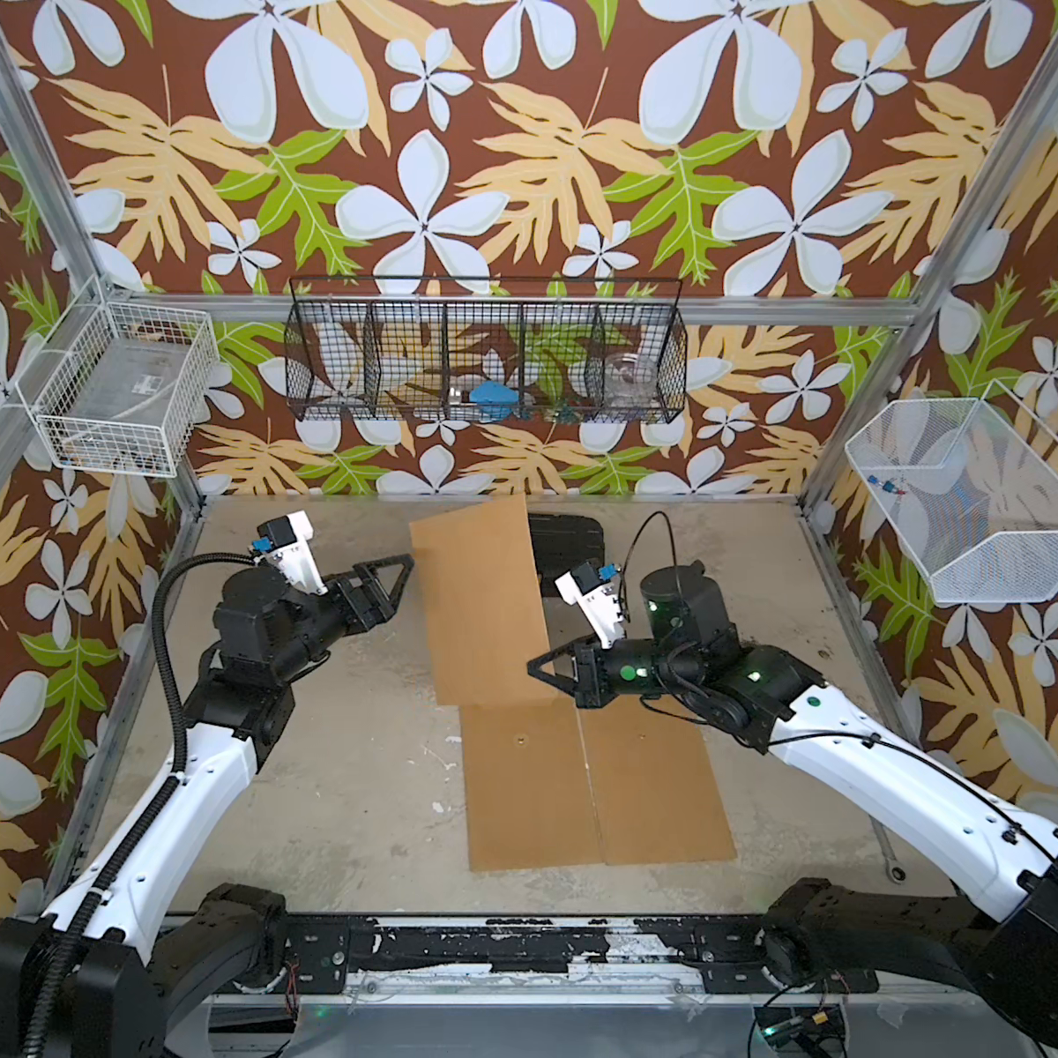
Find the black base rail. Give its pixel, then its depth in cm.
(350, 955), 76.1 cm
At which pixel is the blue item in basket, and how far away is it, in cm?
(497, 400), 95.5 cm
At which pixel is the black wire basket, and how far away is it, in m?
(373, 348), 0.986 m
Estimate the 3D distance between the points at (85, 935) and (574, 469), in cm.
102.3
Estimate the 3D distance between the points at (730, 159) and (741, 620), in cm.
66.3
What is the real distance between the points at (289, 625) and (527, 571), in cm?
26.6
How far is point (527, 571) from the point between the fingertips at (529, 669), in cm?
11.2
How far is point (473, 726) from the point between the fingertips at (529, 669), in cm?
25.2
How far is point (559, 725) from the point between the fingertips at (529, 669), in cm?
25.5
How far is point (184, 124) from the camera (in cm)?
78.3
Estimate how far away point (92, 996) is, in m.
0.384
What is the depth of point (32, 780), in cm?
81.5
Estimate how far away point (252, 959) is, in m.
0.638
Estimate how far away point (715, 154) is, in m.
0.801
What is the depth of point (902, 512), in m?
1.014
